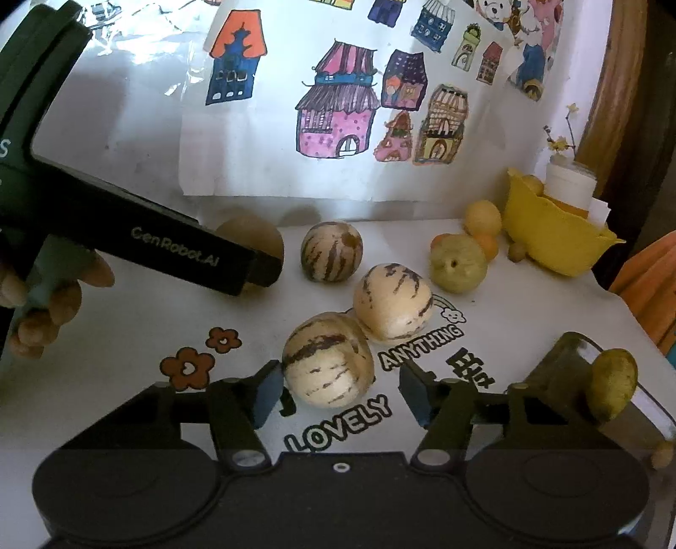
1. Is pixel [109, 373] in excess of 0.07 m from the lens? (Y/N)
Y
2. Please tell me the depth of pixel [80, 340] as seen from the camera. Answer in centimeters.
About 14.4 cm
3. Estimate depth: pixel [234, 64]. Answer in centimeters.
About 18.1 cm
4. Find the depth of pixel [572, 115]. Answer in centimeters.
About 38.2 cm
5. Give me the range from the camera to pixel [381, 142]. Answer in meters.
About 0.283 m
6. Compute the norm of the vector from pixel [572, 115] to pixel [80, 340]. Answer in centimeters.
About 70.8 cm
